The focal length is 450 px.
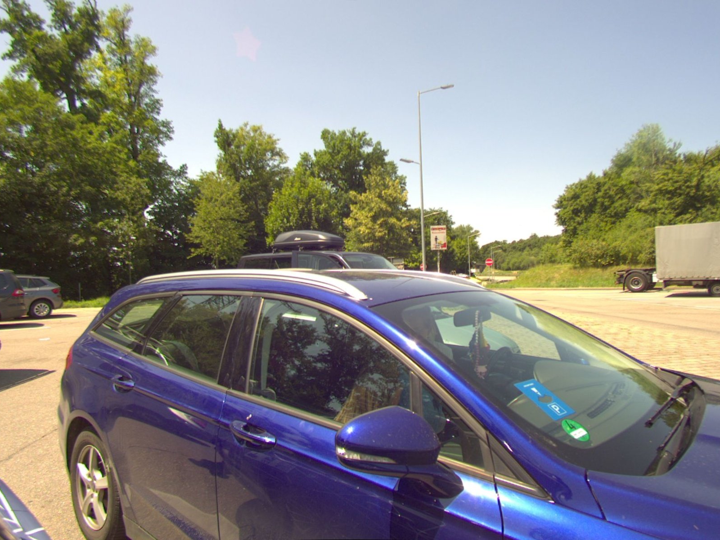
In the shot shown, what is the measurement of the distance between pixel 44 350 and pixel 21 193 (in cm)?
2003

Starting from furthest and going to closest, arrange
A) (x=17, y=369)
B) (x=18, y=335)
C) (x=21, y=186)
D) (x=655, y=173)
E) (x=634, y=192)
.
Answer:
(x=634, y=192), (x=655, y=173), (x=21, y=186), (x=18, y=335), (x=17, y=369)

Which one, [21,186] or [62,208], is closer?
[21,186]

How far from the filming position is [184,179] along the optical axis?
141 feet

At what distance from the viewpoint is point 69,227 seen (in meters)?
24.6

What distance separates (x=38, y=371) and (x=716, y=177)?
45.4m

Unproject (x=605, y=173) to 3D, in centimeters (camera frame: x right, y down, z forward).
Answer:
(2683, -1023, 4952)

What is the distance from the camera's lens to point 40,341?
1045 cm

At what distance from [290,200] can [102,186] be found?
13.1 m

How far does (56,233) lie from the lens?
79.7ft

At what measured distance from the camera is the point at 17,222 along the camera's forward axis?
2390 centimetres

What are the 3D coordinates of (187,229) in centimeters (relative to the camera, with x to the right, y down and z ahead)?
(-1452, -333, 3765)

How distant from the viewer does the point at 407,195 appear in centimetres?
2419

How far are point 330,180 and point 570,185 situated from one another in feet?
118

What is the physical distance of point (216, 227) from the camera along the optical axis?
32.2 meters

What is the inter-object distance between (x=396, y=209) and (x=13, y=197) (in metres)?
20.6

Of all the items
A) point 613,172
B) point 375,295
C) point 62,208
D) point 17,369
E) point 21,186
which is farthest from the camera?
point 613,172

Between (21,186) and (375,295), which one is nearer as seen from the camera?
(375,295)

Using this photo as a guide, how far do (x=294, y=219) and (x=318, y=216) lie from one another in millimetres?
1989

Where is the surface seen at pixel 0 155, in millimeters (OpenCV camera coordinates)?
(-19575, -6089, 24177)

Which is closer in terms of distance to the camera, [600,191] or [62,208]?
[62,208]

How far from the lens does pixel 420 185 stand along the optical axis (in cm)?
2716

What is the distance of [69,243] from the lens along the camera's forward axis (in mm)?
23976
